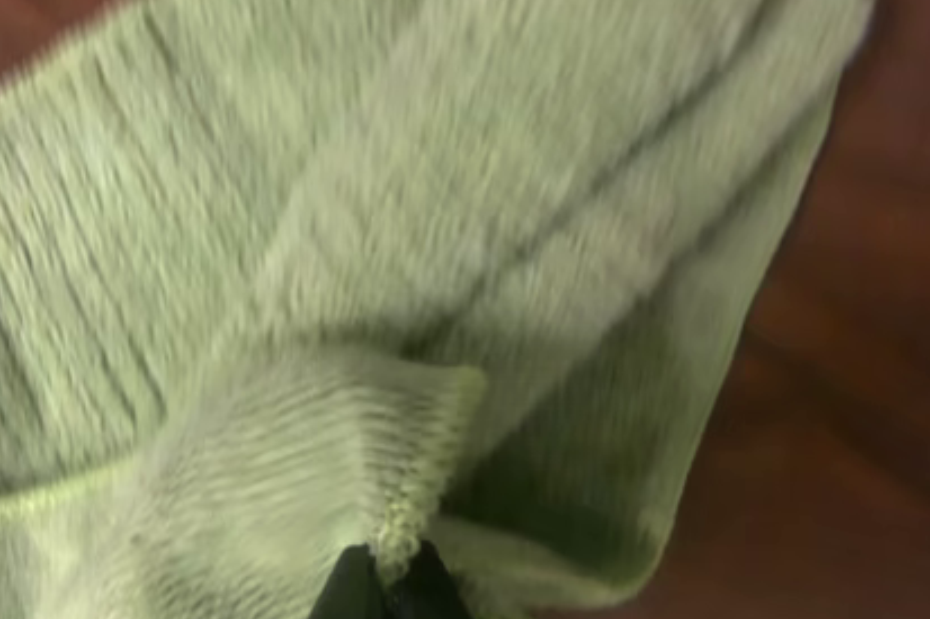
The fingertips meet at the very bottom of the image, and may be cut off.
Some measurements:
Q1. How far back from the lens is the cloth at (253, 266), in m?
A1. ~0.157 m

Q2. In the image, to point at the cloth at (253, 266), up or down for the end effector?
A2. up

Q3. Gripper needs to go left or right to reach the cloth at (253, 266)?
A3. left

